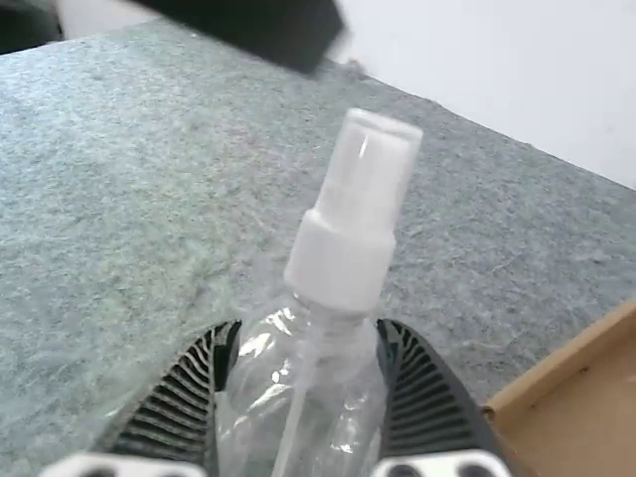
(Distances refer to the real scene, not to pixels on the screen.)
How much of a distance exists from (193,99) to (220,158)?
0.099 m

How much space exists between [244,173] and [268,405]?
0.841 ft

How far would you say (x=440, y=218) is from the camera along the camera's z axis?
0.338 meters

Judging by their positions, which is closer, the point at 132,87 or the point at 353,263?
the point at 353,263

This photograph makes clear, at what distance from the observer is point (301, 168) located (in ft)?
1.208

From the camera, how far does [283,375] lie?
0.408ft

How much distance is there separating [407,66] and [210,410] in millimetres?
465

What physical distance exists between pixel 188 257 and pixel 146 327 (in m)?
0.056

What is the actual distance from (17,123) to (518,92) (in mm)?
450

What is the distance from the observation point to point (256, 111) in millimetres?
424

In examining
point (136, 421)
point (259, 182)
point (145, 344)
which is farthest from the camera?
point (259, 182)

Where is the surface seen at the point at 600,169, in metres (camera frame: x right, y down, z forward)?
(0.250, -0.058, 0.395)

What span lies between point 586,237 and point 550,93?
0.474 ft

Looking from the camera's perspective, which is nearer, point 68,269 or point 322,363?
point 322,363

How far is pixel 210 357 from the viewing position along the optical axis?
0.346 feet

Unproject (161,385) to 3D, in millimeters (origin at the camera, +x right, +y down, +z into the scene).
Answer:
(-31, 31, 93)

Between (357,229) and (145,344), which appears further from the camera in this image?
(145,344)

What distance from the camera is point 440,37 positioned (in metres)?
0.450

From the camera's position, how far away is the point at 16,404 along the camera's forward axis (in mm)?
223

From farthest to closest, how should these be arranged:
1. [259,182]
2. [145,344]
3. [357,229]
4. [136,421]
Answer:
[259,182], [145,344], [357,229], [136,421]

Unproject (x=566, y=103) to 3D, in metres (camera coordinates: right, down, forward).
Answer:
(0.221, -0.115, 0.396)

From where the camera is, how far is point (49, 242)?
0.299 m

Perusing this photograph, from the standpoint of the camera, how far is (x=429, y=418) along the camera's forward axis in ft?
0.287
